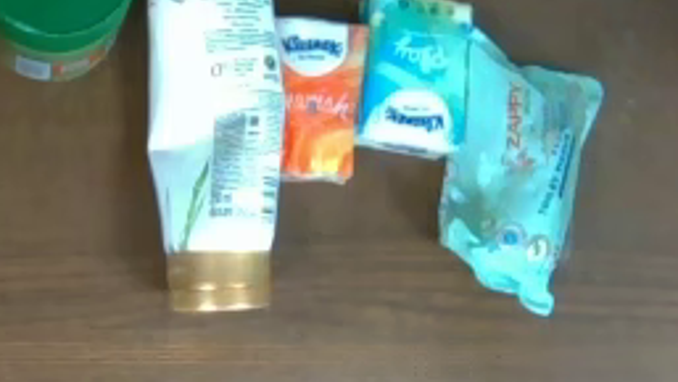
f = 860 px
| closer to viewer the spot at pixel [586, 17] vs the spot at pixel [48, 93] | The spot at pixel [48, 93] |
| the spot at pixel [48, 93] → the spot at pixel [222, 67] length | 88 mm |
| distance from camera to the spot at pixel [222, 67] | 389 mm |
| the spot at pixel [534, 151] depth estimate | 442 mm |
| the spot at pixel [534, 151] to the spot at pixel [663, 356] dist | 154 mm |
| farthest of the spot at pixel [423, 133] and the spot at pixel [663, 356] | The spot at pixel [663, 356] |
